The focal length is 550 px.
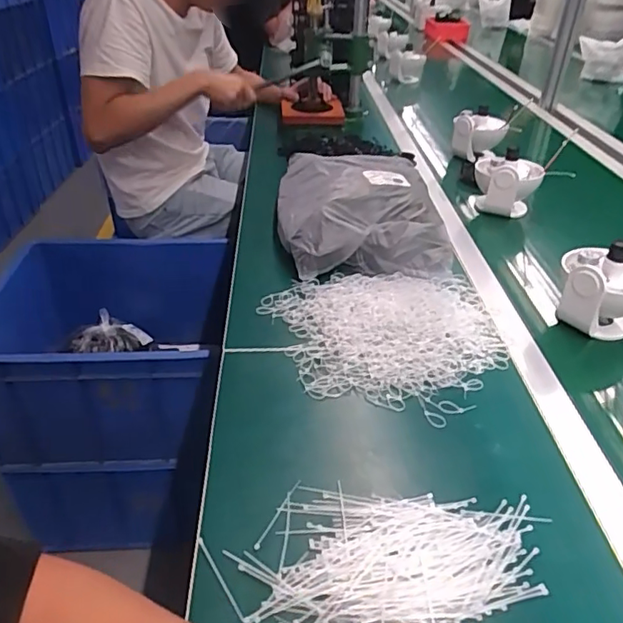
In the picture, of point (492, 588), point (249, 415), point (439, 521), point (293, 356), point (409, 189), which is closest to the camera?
point (492, 588)

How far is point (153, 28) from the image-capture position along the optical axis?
102.0 centimetres

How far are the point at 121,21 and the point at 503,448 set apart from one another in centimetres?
100.3

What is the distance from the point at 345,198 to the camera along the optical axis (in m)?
0.83

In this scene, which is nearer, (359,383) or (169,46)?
(359,383)

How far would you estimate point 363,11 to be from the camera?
4.542 feet

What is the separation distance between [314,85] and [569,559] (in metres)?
1.15

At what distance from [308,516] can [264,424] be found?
0.367ft

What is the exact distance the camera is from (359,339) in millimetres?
659

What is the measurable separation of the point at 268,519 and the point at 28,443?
28.77 inches

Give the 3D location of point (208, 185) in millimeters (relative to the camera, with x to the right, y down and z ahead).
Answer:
(-257, -313, 1350)

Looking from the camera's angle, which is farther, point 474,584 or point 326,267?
point 326,267

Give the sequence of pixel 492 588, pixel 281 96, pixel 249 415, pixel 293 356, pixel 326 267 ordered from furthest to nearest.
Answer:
pixel 281 96, pixel 326 267, pixel 293 356, pixel 249 415, pixel 492 588

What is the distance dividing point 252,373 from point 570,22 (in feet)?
4.81

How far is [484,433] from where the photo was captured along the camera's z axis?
552mm

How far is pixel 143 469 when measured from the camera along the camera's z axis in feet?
3.48

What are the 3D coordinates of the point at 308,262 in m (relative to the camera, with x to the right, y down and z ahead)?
(-0.005, -0.069, 0.765)

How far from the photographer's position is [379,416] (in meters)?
0.57

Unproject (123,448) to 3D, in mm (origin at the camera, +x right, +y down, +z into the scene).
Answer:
(-357, 260, 1035)

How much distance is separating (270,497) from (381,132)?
99.4cm

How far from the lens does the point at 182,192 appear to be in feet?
4.25

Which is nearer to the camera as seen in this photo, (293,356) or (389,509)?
(389,509)

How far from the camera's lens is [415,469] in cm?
51.2
